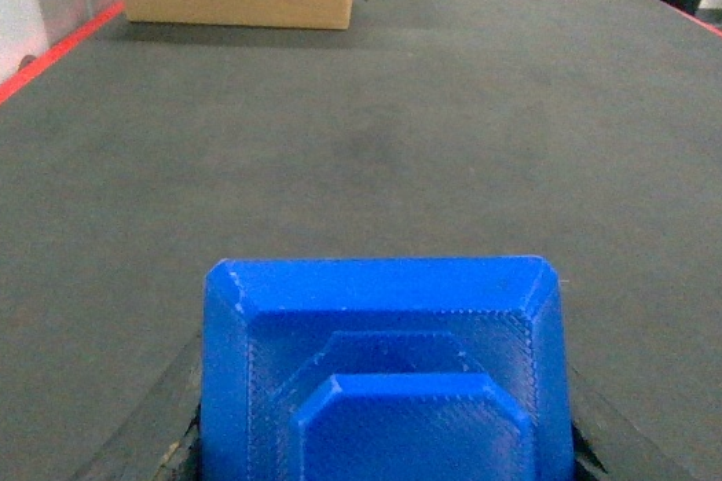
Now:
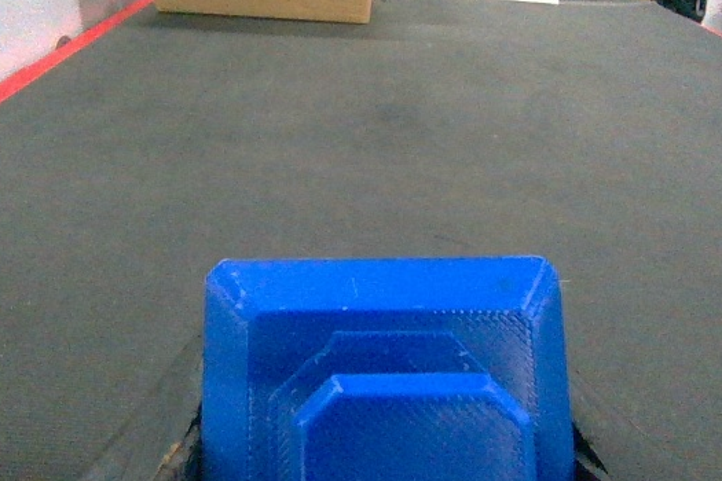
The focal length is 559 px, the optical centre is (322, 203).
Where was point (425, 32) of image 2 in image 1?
[408, 37]
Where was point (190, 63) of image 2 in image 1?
[159, 84]
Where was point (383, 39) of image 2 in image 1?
[363, 47]
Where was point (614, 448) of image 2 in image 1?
on the gripper
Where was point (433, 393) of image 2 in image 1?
on the gripper
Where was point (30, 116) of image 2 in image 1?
out of view
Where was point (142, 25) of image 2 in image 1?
[110, 39]
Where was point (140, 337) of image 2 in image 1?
[79, 439]
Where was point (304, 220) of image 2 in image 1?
hidden
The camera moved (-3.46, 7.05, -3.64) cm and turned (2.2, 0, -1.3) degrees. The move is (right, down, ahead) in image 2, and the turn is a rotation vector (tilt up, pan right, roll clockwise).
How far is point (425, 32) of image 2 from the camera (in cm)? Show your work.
Same point in image 1: (408, 37)
Lens distortion: small
Without the rotation = (408, 37) rotated by (-2.2, 0, 1.3) degrees = (411, 62)
Disparity in y = 62 - 32 = 30 px
Pixels from centre = 62 - 203 = -141 px
Depth = (focal length * move down - pixels from centre * move ahead) / disparity = (559 * 7.05 - (-141) * (-3.64)) / 30 = (3940.95 - 513.24) / 30 = 3427.71 / 30 = 114.3 cm
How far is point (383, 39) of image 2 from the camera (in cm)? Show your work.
Same point in image 1: (363, 47)
Lens distortion: small
Without the rotation = (363, 47) rotated by (-2.2, 0, 1.3) degrees = (366, 71)
Disparity in y = 71 - 39 = 32 px
Pixels from centre = 71 - 203 = -132 px
Depth = (focal length * move down - pixels from centre * move ahead) / disparity = (559 * 7.05 - (-132) * (-3.64)) / 32 = (3940.95 - 480.48) / 32 = 3460.47 / 32 = 108.1 cm
